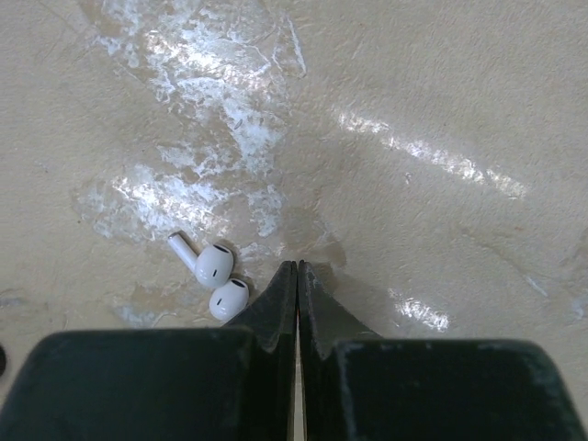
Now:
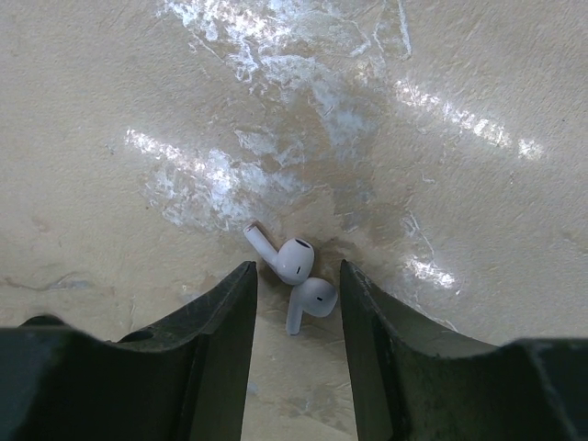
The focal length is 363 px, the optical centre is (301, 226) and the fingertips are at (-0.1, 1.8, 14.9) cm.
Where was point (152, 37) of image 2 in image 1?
[82, 66]
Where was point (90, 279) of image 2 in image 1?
[24, 296]
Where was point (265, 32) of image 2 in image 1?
[179, 58]
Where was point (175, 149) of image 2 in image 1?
[103, 165]
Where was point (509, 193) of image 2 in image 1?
[407, 193]
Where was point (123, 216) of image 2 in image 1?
[57, 231]
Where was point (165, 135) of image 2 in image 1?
[95, 153]
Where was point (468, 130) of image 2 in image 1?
[363, 137]
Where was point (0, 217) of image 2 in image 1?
out of view
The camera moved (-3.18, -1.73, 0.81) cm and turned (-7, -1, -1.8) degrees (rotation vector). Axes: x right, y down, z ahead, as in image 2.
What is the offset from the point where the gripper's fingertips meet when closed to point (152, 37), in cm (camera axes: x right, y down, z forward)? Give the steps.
In image 1: (82, 66)
Lens distortion: small
Without the rotation = (82, 66) rotated by (7, 1, 1.8) degrees = (83, 5)
Parallax in x = 83 - 152 = -69 px
Pixels from centre = 83 - 301 = -218 px
Depth = (focal length * move right - pixels from centre * move ahead) / parallax = (363 * (-3.18) - (-218) * 0.81) / (-69) = (-1154.34 - (-176.58)) / (-69) = -977.76 / (-69) = 14.2 cm
Right of the camera = (x - centre x) * depth / focal length = (152 - 301) * 14.2 / 363 = -5.8 cm
Down from the camera = (y - centre y) * depth / focal length = (37 - 226) * 14.2 / 363 = -7.4 cm
From the fingertips = (right, down, depth) - fingertips = (-5.8, -7.4, 14.2) - (-0.1, 1.8, 14.9) = (-5.7, -9.2, -0.7) cm
Is that point where the fingertips would close? no
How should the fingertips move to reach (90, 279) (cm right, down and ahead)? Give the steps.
In image 1: (24, 296)
Lens distortion: small
Without the rotation = (24, 296) rotated by (7, 1, 1.8) degrees = (36, 242)
Parallax in x = 36 - 90 = -54 px
Pixels from centre = 36 - 301 = -265 px
Depth = (focal length * move right - pixels from centre * move ahead) / parallax = (363 * (-3.18) - (-265) * 0.81) / (-54) = (-1154.34 - (-214.65)) / (-54) = -939.69 / (-54) = 17.4 cm
Right of the camera ~ -10.3 cm
Down from the camera ~ 2.6 cm
From the fingertips = (right, down, depth) - fingertips = (-10.3, 2.6, 17.4) - (-0.1, 1.8, 14.9) = (-10.2, 0.8, 2.5) cm
Is that point where the fingertips would close? no
